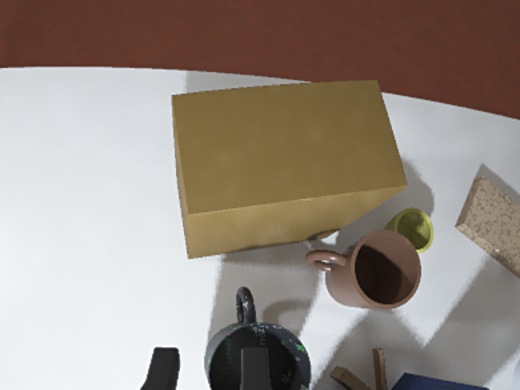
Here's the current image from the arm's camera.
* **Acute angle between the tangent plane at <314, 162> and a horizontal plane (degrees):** 0
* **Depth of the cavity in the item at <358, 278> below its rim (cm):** 9.0
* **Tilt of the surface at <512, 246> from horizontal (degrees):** 0
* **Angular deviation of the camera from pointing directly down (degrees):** 19
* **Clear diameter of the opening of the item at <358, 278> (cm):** 6.5
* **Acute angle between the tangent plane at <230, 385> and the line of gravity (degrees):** 90
